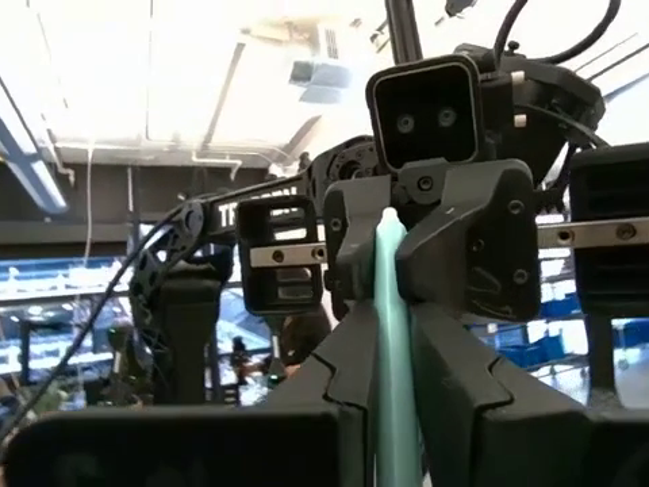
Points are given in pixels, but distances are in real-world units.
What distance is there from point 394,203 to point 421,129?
3.7cm

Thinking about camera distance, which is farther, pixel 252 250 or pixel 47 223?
pixel 47 223

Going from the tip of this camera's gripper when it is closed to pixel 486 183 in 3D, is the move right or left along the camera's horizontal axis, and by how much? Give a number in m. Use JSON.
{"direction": "right", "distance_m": 0.039}

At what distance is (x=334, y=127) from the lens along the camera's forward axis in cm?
351.4

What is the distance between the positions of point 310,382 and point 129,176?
12.578 feet

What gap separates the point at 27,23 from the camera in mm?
2261

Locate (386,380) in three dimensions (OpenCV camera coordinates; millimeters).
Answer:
(13, 28, 89)

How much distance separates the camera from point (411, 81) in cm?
18.9

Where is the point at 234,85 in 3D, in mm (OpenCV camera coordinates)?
(-593, -1051, 2979)

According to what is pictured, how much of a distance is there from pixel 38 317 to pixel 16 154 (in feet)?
4.413

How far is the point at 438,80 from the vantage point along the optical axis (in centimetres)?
18.5

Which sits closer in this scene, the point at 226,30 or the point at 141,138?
the point at 226,30

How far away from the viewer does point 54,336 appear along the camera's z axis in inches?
123.50

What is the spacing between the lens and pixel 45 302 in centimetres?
317.4

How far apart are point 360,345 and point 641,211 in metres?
0.137

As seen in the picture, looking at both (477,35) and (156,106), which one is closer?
(477,35)

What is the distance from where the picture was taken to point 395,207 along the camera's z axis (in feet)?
0.620

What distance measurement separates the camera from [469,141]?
19.0 centimetres

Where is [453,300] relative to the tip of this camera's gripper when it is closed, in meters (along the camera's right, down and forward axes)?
(0.020, -0.003, 0.018)

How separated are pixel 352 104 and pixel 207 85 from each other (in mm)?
965

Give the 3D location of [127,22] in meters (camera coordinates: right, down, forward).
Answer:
(-1.025, -1.159, 2.371)

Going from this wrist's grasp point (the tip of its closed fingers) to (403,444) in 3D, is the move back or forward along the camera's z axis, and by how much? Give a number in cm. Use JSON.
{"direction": "back", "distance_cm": 2.5}

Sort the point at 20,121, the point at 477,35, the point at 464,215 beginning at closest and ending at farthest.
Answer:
the point at 464,215
the point at 20,121
the point at 477,35

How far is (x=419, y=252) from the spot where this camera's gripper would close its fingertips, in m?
0.019

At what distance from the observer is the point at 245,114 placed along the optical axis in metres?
3.285

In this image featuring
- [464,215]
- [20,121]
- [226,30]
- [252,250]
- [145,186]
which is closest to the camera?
[464,215]

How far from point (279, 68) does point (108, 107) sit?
3.783 ft
